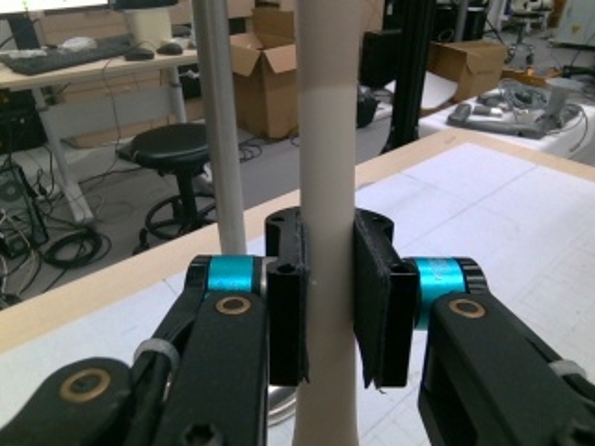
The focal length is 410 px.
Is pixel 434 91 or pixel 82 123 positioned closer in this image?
pixel 82 123

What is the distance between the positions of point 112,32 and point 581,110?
2436mm

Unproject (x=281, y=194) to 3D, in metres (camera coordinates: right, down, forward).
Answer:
(-0.078, -0.138, 1.940)

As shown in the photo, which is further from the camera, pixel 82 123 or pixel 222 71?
pixel 82 123

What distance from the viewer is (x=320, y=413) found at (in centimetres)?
9.8

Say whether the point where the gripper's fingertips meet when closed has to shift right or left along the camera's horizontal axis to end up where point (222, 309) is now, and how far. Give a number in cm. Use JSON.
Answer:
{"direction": "left", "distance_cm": 1.9}

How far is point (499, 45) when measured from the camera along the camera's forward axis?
9.450 feet

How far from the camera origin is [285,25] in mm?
2459

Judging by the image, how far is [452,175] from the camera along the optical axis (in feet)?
2.108

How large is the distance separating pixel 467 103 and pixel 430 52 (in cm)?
67.1

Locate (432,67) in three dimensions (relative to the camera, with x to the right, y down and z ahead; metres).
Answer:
(0.918, -1.061, 2.772)

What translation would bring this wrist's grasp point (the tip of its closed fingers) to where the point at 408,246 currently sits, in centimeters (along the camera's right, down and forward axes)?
(12.6, 2.1, 37.6)

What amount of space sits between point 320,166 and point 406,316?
1.40 inches

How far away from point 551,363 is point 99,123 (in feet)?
6.875

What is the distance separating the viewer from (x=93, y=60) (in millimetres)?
1413

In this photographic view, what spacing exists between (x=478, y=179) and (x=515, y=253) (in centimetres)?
18.6

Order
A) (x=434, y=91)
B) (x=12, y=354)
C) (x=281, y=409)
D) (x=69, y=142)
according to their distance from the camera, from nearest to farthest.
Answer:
(x=281, y=409)
(x=12, y=354)
(x=69, y=142)
(x=434, y=91)

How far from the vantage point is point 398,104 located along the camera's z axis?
157.4 centimetres

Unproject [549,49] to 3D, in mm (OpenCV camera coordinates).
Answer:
(2406, -1664, 3896)

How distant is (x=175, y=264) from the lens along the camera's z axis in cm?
47.8

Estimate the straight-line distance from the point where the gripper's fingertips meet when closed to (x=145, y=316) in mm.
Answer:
338

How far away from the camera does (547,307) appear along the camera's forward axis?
403 millimetres

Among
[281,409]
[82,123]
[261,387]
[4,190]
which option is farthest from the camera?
[82,123]

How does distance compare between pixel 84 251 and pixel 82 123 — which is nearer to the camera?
pixel 84 251

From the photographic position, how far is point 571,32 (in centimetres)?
380.7

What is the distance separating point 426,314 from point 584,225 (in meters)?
0.559

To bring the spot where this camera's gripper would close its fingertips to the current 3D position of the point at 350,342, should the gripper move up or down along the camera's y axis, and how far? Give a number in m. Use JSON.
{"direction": "down", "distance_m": 0.022}
